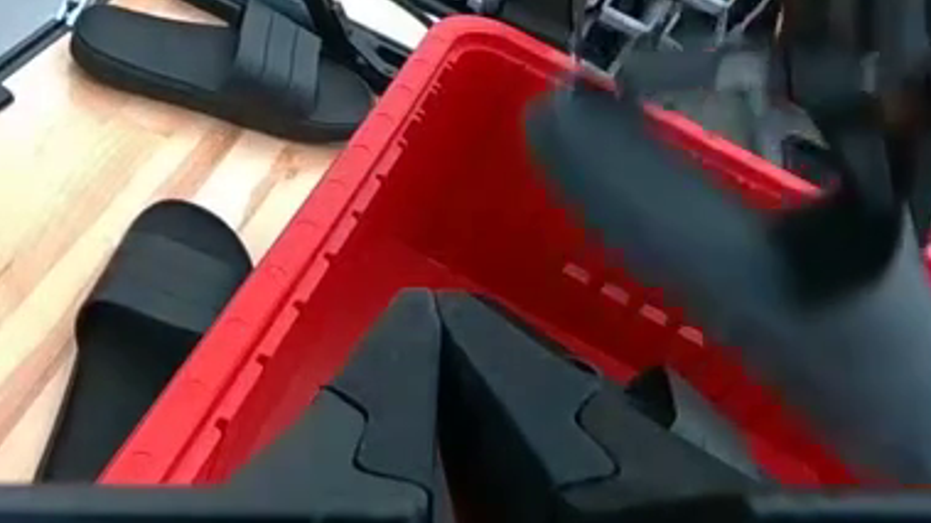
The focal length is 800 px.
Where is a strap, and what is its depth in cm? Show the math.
Location: (281, 47)
Opposite edges: (238, 42), (318, 76)
Size in pixels = sqrt((318 - 238)**2 + (76 - 42)**2) = 87 px
Real size ~ 7.2 cm
Depth = focal length * real size / size in pixels = 800 * 7.2 / 87 = 66.2 cm
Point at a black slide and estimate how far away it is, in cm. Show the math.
Location: (178, 268)
Opposite edges: (50, 440), (214, 216)
Size in pixels = sqrt((214 - 50)**2 + (440 - 216)**2) = 278 px
Real size ~ 17.9 cm
Depth = focal length * real size / size in pixels = 800 * 17.9 / 278 = 51.5 cm
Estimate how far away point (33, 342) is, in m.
0.493
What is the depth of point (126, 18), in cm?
68.9
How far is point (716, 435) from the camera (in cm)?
46.3
